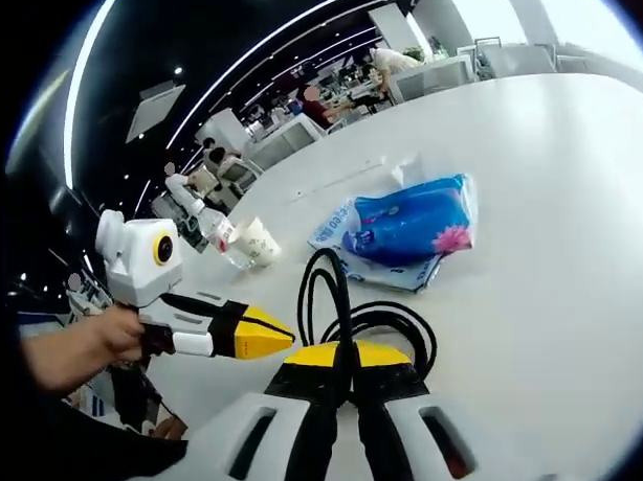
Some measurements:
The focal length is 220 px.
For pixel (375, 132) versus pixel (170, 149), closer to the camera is pixel (375, 132).
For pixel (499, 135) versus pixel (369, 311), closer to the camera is pixel (369, 311).
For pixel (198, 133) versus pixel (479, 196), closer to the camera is pixel (479, 196).
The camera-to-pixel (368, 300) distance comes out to 23.7 centimeters.
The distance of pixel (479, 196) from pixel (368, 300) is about 20.6 centimeters.
